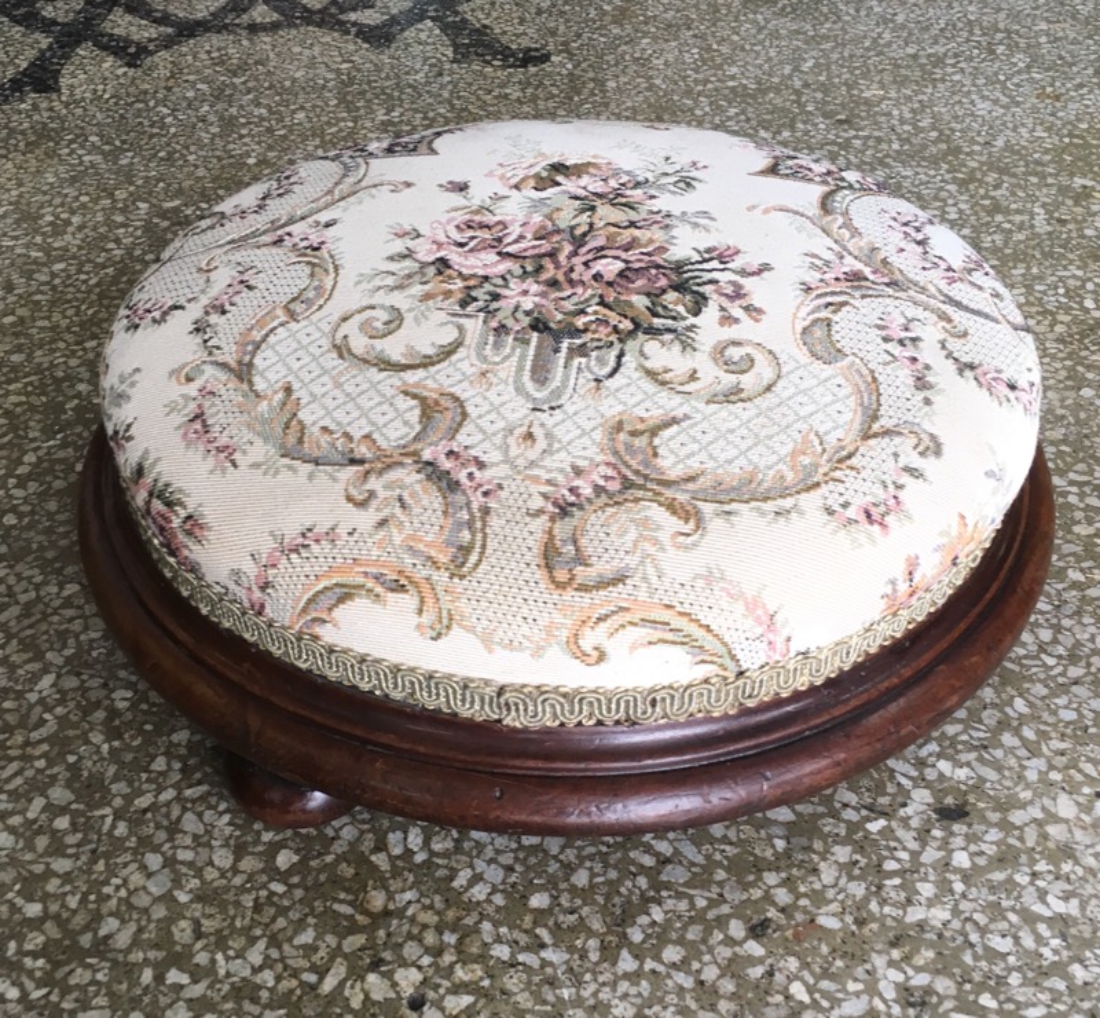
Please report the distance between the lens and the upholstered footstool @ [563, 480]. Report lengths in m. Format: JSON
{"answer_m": 0.638}
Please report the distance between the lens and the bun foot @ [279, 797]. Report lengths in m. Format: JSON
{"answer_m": 0.709}
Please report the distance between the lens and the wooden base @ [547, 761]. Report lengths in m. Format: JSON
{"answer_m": 0.650}
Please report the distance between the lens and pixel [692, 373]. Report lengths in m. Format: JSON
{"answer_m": 0.672}
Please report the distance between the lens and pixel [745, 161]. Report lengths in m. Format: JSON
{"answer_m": 0.798}
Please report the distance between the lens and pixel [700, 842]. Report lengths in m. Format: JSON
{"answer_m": 0.724}
